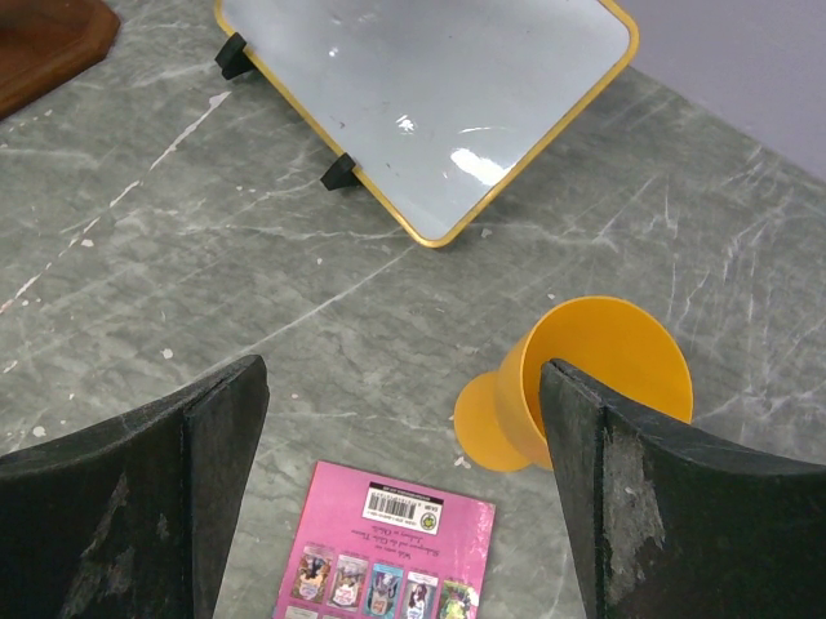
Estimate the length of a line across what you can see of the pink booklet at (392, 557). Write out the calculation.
True size ≈ 12.8 cm
Edges: (294, 538), (482, 576)
Size in the image = √((482 - 294)² + (576 - 538)²) = 192 px
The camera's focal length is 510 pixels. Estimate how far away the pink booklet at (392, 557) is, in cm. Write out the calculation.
Distance = focal length × true size / size in the image = 510 × 12.8 / 192 = 34.0 cm
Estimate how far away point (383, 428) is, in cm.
37.0
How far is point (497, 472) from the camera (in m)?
0.369
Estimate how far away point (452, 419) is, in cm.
37.8
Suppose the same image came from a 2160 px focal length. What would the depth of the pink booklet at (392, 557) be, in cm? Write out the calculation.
Distance = focal length × true size / size in the image = 2160 × 12.8 / 192 = 144.0 cm
